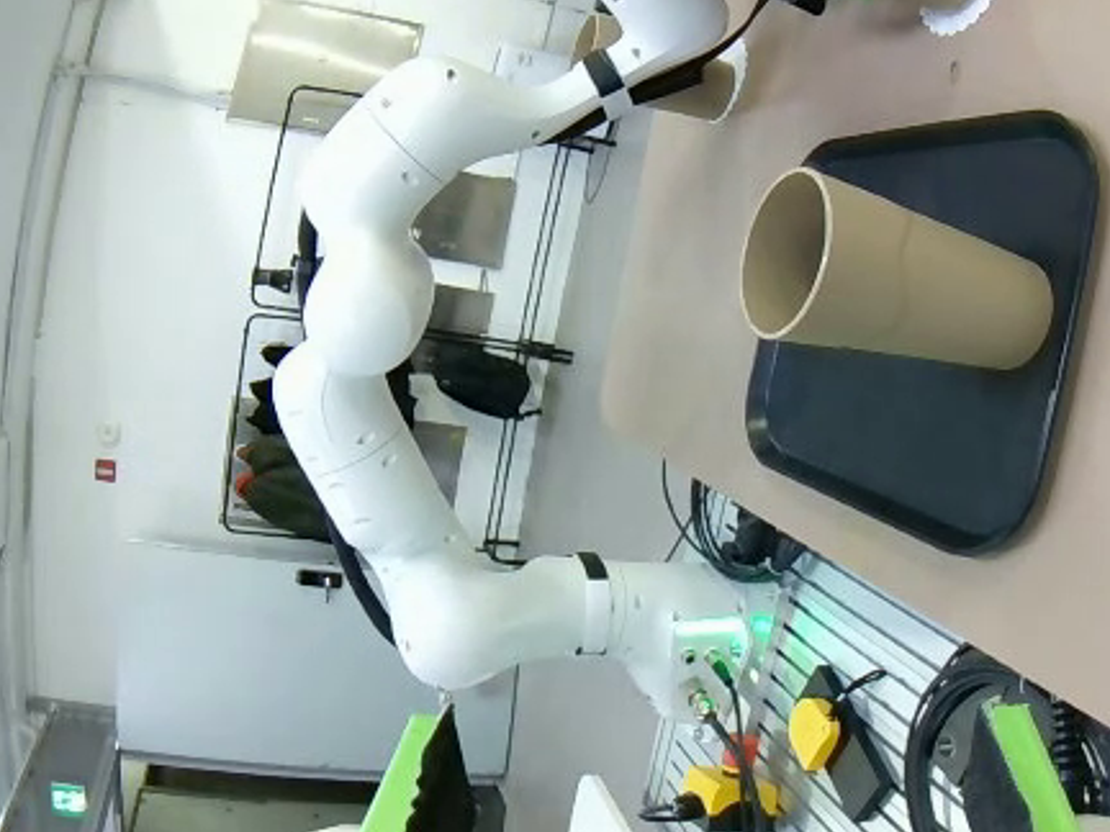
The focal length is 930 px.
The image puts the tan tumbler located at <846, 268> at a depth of 41.4cm.
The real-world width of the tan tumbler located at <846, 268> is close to 7.3cm.
